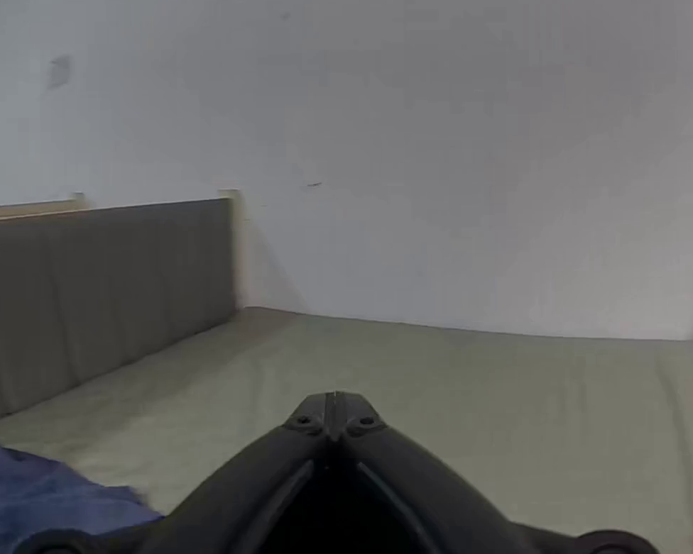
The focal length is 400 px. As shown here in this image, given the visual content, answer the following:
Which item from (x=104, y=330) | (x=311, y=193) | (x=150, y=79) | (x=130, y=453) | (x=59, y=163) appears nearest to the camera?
(x=130, y=453)

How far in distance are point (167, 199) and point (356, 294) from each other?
78.0cm

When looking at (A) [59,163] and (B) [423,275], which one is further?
(A) [59,163]

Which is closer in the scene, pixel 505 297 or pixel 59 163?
pixel 505 297

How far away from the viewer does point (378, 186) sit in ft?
3.565

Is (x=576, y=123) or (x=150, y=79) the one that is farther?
(x=150, y=79)

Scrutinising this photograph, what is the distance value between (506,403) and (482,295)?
1.358 ft

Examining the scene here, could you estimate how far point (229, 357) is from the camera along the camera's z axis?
0.900 meters

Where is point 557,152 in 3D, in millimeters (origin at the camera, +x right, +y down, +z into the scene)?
(538, -304, 902)

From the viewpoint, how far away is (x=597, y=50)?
795 mm

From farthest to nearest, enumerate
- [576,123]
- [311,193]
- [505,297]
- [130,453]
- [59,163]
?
[59,163]
[311,193]
[505,297]
[576,123]
[130,453]

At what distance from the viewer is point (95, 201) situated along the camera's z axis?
1515mm

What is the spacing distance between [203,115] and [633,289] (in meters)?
1.417

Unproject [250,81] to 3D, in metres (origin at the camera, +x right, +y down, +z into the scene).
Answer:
(-0.302, -0.611, 1.147)

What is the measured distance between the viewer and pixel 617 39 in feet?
2.512

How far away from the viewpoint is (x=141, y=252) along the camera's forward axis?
2.831ft

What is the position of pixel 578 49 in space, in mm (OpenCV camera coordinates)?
(606, -566, 813)

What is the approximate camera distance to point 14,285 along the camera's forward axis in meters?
0.567

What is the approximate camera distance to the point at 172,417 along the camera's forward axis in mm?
639

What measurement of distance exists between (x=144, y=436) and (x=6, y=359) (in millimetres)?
303

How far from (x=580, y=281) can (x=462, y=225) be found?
35.4cm

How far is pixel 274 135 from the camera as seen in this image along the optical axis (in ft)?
3.804

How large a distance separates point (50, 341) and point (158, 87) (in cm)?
105.3
